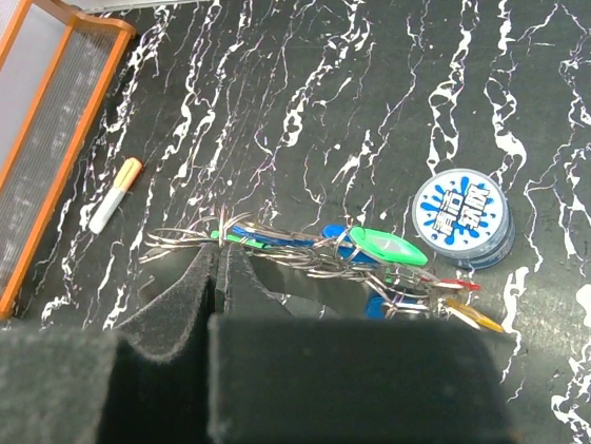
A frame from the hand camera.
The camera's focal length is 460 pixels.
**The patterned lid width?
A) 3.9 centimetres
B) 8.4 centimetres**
B) 8.4 centimetres

